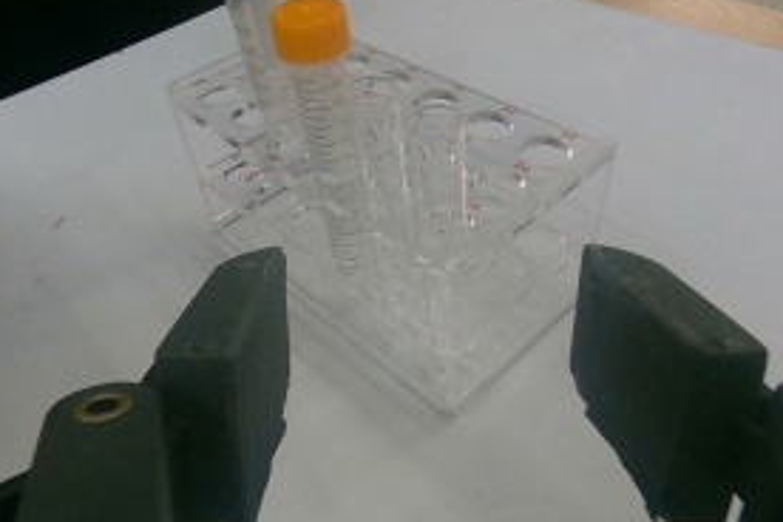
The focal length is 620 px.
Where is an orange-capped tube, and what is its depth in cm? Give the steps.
Position in the image: (310, 32)
Edges: (273, 29), (347, 29)
Apparent size = 347 - 273 = 74 px
True size ≈ 2.0 cm
Distance = focal length * true size / apparent size = 620 * 2.0 / 74 = 16.8 cm
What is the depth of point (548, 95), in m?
0.354
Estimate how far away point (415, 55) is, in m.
0.398
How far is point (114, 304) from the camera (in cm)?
26.9
